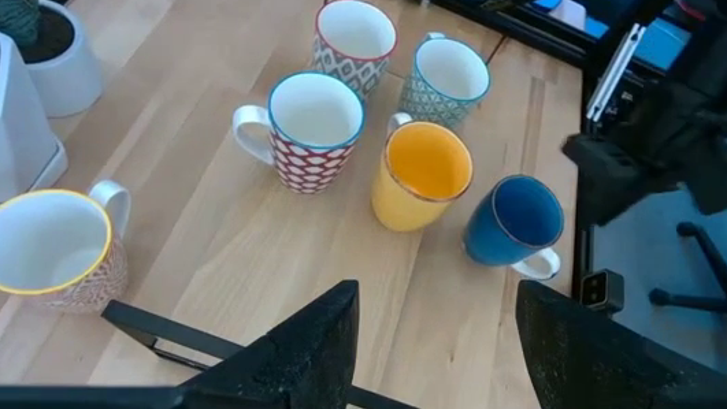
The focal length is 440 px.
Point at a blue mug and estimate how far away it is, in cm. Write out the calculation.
Pixel: (518, 219)
Opposite edges: (508, 264), (534, 179)
Size in the image = √((534 - 508)² + (264 - 179)²) = 89 px
True size ≈ 9.3 cm
Depth = focal length · true size / size in the image = 440 · 9.3 / 89 = 46.0 cm
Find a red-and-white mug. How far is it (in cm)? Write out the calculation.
Pixel: (356, 34)
Opposite edges: (316, 20), (387, 64)
Size in the image = √((387 - 316)² + (64 - 20)²) = 84 px
True size ≈ 8.4 cm
Depth = focal length · true size / size in the image = 440 · 8.4 / 84 = 44.0 cm
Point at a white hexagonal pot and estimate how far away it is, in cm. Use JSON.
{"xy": [10, 153], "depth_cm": 35.9}
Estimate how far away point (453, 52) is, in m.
0.49
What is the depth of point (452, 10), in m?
0.75
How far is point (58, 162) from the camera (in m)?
0.44
